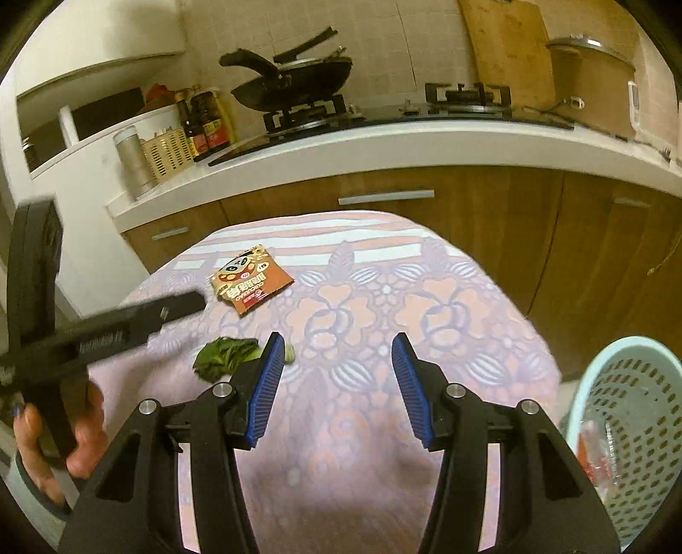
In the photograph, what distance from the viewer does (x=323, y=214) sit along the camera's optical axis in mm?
371

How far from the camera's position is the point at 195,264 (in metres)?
0.364

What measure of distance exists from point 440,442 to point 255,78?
0.608m

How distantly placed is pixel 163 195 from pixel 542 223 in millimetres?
710

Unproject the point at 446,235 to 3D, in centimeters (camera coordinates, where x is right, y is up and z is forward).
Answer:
(17.4, 6.7, 39.9)

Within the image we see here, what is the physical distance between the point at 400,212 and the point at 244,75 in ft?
2.799

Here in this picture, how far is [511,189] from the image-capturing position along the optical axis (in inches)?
12.52

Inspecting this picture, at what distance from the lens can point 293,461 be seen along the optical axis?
0.144 m

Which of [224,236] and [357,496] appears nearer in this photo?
[357,496]

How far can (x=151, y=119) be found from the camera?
56.8 centimetres

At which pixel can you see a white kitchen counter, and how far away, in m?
[384,145], 0.316 m

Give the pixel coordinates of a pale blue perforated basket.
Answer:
(631, 426)

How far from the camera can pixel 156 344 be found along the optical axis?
0.253 meters

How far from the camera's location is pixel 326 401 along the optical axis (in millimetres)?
176

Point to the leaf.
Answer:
[224,356]

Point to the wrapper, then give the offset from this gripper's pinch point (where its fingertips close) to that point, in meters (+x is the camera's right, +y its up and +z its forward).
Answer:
(249,281), offset (-0.101, 0.032, 0.152)

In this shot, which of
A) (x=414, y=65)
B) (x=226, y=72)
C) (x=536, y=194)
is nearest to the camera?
(x=536, y=194)

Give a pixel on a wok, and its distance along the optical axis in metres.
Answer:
[294, 85], 0.438 metres

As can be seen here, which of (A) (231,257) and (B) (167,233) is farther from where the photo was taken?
(B) (167,233)

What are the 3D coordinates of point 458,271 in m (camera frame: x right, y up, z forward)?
(0.115, 0.006, 0.238)

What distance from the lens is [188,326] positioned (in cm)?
26.5

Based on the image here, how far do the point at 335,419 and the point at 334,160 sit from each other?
1.043ft
